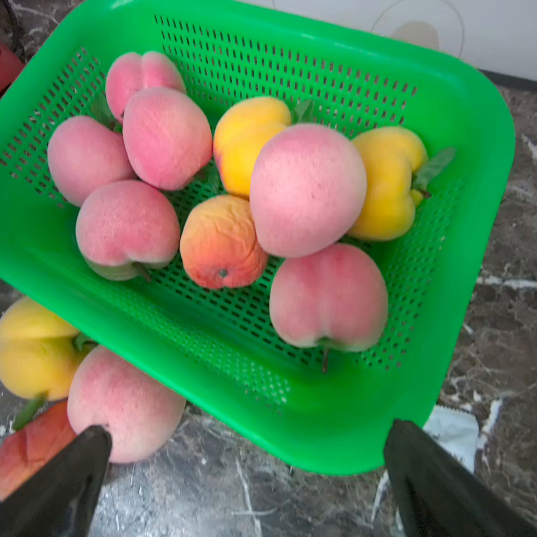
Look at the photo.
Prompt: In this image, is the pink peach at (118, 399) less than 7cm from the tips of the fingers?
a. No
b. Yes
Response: a.

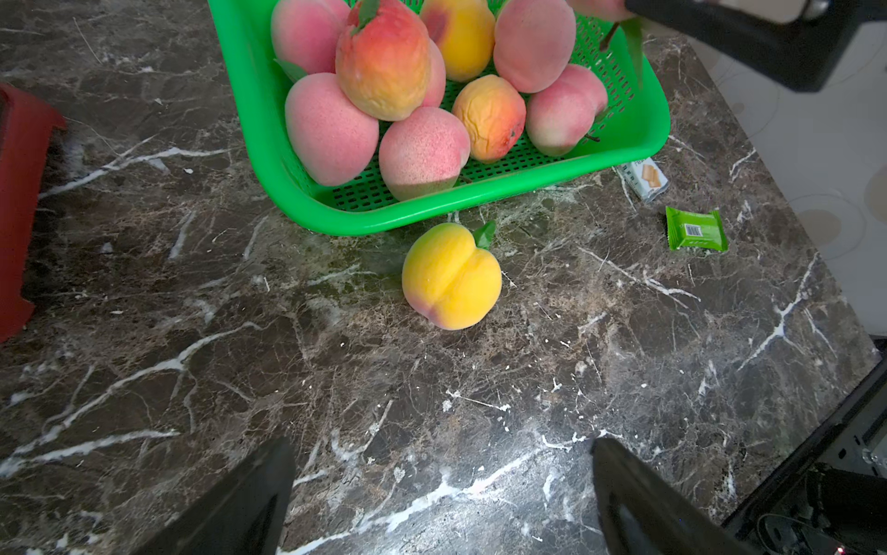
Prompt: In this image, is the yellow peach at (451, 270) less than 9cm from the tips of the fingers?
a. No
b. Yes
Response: a.

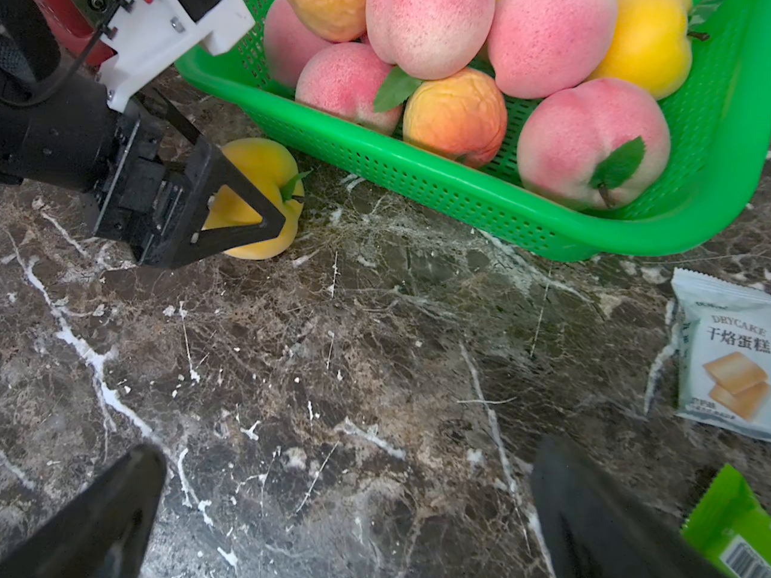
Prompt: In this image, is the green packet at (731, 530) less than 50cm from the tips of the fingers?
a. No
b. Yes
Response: b.

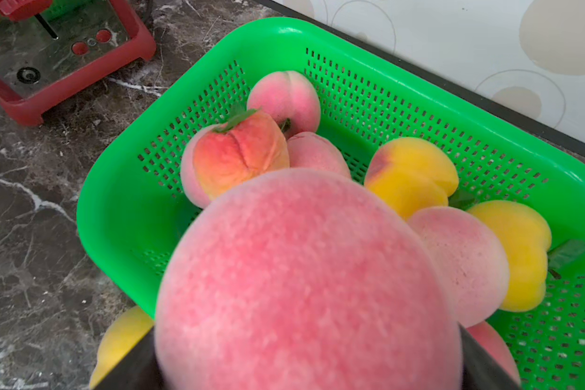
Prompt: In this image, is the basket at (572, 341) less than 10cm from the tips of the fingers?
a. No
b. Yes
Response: a.

